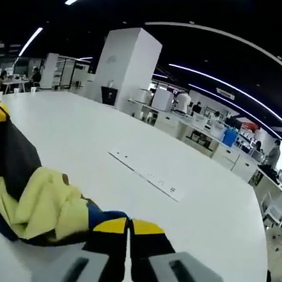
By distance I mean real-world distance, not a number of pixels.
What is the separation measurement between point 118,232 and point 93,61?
3900 mm

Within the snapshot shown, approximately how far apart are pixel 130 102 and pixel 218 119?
4.249 m

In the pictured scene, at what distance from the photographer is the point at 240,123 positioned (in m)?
4.641

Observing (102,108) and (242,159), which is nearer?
(102,108)

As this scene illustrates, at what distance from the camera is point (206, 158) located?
81.0 centimetres

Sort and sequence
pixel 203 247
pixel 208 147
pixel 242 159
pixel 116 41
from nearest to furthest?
pixel 203 247, pixel 242 159, pixel 116 41, pixel 208 147

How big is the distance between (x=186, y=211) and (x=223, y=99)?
6.957 metres

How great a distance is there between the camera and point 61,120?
24.74 inches

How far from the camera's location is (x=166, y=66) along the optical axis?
18.227 feet

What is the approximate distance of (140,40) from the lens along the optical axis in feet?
7.904

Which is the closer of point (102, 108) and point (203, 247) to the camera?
point (203, 247)

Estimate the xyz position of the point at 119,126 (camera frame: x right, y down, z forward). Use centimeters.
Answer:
(-12.9, -8.5, 79.8)

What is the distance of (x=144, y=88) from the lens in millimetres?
3261

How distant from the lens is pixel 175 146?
31.85 inches

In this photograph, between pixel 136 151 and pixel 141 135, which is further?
pixel 141 135

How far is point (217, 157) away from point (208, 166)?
1489 millimetres

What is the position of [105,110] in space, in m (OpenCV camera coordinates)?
(-0.301, -0.269, 1.111)

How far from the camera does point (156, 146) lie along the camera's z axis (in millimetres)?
697

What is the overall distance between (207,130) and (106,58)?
9.063 feet

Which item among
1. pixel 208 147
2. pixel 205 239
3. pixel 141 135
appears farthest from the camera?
pixel 208 147

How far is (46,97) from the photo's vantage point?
1.111 metres

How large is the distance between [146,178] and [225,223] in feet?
1.016

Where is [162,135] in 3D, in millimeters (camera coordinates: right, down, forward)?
(147, -41, 932)
